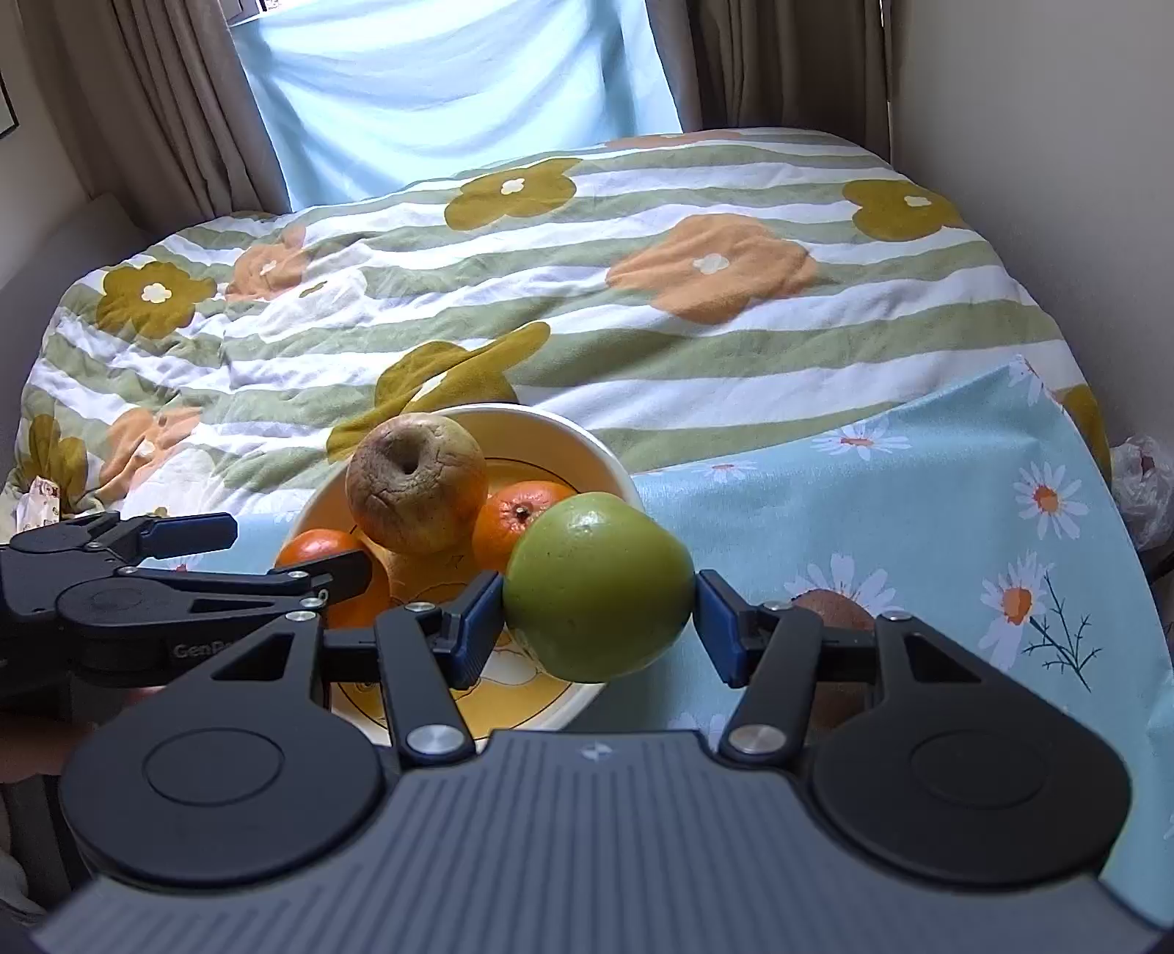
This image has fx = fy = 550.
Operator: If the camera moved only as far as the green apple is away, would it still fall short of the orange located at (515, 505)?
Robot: yes
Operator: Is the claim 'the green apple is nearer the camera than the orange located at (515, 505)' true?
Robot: yes
